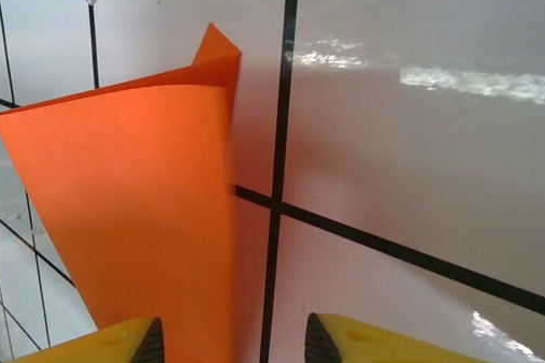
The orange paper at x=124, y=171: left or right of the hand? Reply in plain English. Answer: The orange paper at x=124, y=171? left.
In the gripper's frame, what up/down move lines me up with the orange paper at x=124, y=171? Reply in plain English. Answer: Move 2.2 cm up.
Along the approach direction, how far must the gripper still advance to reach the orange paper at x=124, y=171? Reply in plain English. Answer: Approximately 3.9 cm.
